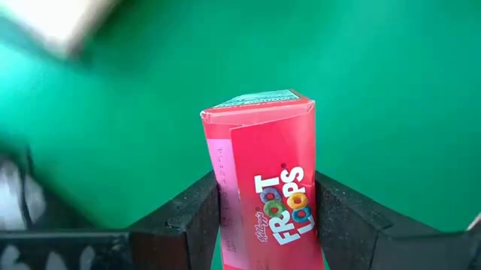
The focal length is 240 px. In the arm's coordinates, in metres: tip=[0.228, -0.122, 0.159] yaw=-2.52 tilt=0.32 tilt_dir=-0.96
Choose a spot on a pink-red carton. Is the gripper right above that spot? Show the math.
Pink-red carton: at (259, 180)
Where the gripper would land: (265, 179)
Error right in the picture ≈ -0.004 m
Error up in the picture ≈ 0.005 m
Picture right, in the arm's axes = (cos(yaw), sin(yaw)) = (cos(-2.52), sin(-2.52)) = (-0.813, -0.582)
Picture up, in the arm's axes = (-sin(yaw), cos(yaw)) = (0.582, -0.813)
Move = error right * picture right + error up * picture up = -0.004 * (-0.813, -0.582) + 0.005 * (0.582, -0.813) = (0.006, -0.002) m
Goal = tip + move = (0.228, -0.122) + (0.006, -0.002) = (0.234, -0.124) m
Distance to move = sqrt(0.006^2 + (-0.002)^2) = 0.006 m
Lined up (within 0.02 m)? 0.006 < 0.02, so yes
